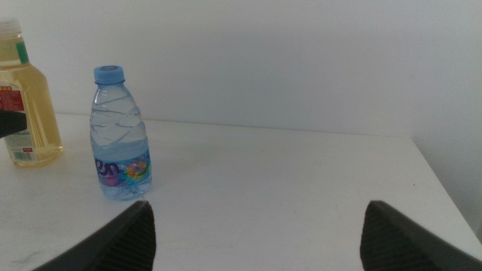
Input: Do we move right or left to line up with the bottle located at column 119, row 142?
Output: left
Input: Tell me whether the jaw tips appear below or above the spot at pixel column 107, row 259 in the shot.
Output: above
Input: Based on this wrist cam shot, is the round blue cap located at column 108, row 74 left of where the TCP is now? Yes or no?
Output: yes
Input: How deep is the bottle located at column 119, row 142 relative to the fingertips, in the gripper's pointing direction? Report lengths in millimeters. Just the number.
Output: 274
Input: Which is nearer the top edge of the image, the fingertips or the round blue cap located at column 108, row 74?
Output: the round blue cap located at column 108, row 74
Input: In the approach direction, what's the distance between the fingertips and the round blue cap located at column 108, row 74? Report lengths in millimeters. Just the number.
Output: 278
